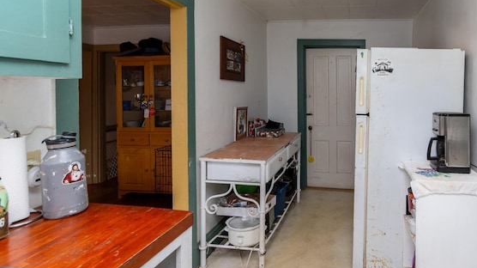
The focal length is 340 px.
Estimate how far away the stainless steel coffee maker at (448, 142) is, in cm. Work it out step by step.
Endpoints: (448, 112), (448, 172)
True size ≈ 36.2 cm
Size in the image = 172 − 112 = 60 px
Distance = focal length × true size ÷ size in the image = 340 × 36.2 ÷ 60 = 205.1 cm
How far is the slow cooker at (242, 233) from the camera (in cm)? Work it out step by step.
Endpoints: (225, 229), (259, 229)
True size ≈ 27.2 cm
Size in the image = 259 − 225 = 34 px
Distance = focal length × true size ÷ size in the image = 340 × 27.2 ÷ 34 = 272.0 cm
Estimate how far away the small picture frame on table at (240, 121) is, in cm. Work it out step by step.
Endpoints: (241, 106), (241, 139)
True size ≈ 34.2 cm
Size in the image = 139 − 106 = 33 px
Distance = focal length × true size ÷ size in the image = 340 × 34.2 ÷ 33 = 352.4 cm
